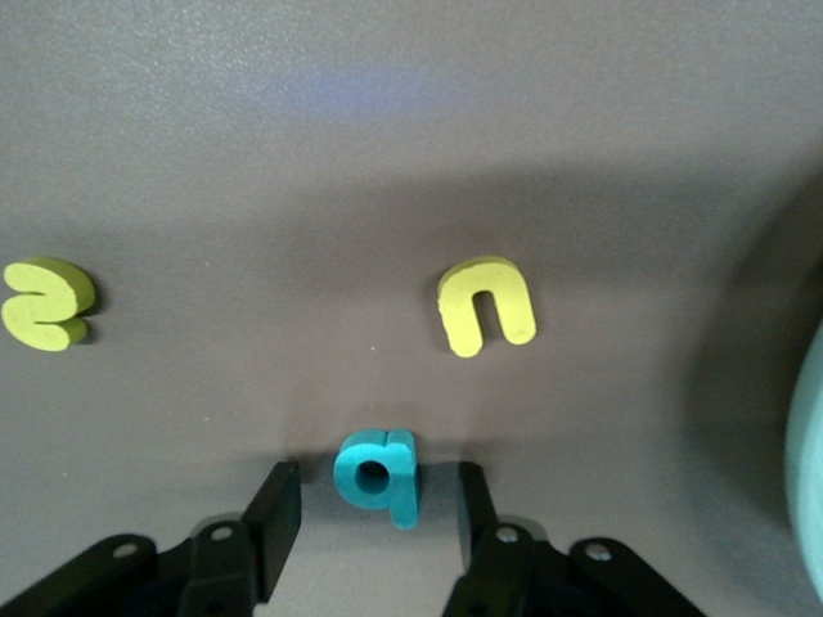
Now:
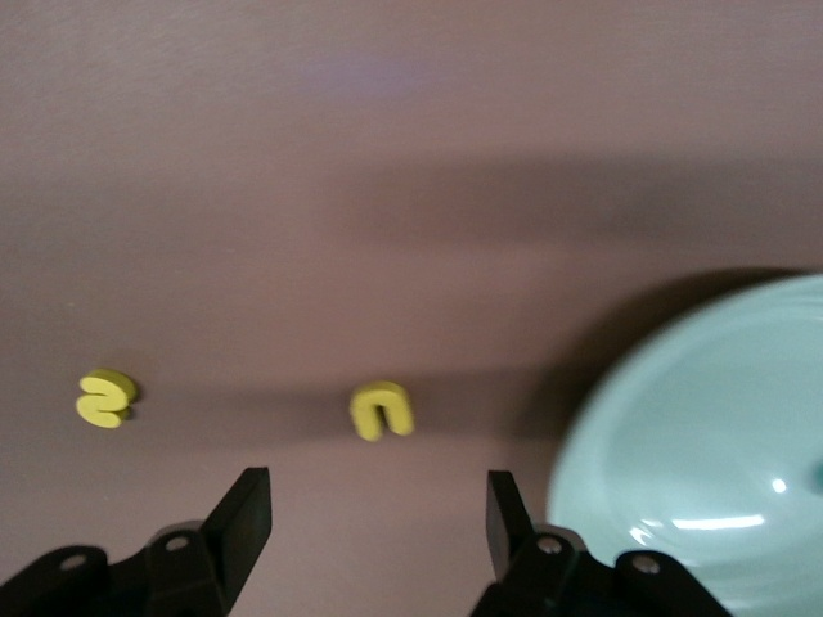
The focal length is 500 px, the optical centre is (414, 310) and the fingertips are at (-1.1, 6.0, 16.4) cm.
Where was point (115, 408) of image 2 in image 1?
[60, 316]
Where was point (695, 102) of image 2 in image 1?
out of view
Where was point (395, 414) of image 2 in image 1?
[504, 305]
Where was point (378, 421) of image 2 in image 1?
[478, 320]
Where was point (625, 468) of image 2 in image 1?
out of view
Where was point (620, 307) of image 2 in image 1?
out of view
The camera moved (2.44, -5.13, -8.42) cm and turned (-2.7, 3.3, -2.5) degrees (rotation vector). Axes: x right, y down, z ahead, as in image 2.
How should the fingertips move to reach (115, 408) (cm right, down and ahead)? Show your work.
Same point in image 1: (60, 316)
Lens distortion: small
Corrected for the turn = (60, 316) rotated by (2.7, -3.3, 2.5) degrees = (15, 275)
Parallax in y = 275 - 408 = -133 px
Pixels from centre = 275 - 310 = -35 px
Depth = (focal length * move down - pixels from centre * move ahead) / parallax = (500 * (-5.13) - (-35) * (-8.42)) / (-133) = (-2565 - 294.7) / (-133) = -2859.7 / (-133) = 21.5 cm
Right of the camera ~ -13.1 cm
Down from the camera ~ 4.3 cm
Offset = (right, down, depth) - fingertips = (-13.1, 4.3, 21.5) - (-1.1, 6.0, 16.4) = (-12.0, -1.7, 5.1) cm
Between the fingers? no
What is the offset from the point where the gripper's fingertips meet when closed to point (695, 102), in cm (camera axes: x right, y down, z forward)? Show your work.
Same point in image 1: out of view, so can't triangulate
Depth ~ 17.4 cm
Right of the camera ~ 9.9 cm
Down from the camera ~ -7.4 cm
Offset = (right, down, depth) - fingertips = (9.9, -7.4, 17.4) - (-1.1, 6.0, 16.4) = (11.0, -13.4, 1.0) cm
Between the fingers? no
